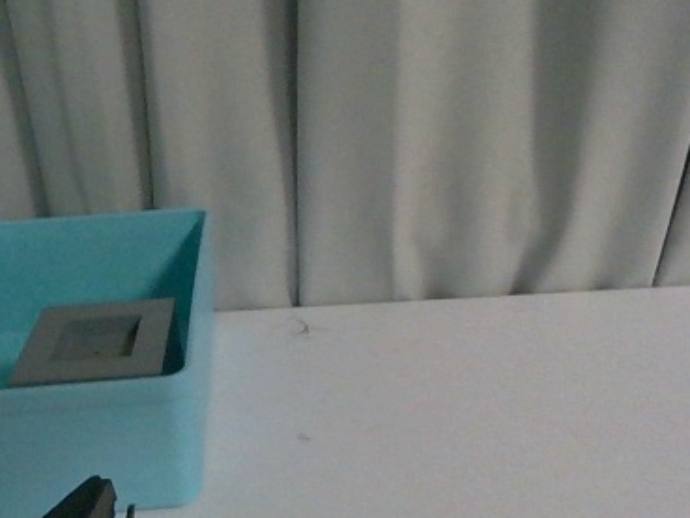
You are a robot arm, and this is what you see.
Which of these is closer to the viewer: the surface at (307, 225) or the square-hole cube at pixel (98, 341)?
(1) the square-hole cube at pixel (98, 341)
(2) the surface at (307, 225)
(1) the square-hole cube at pixel (98, 341)
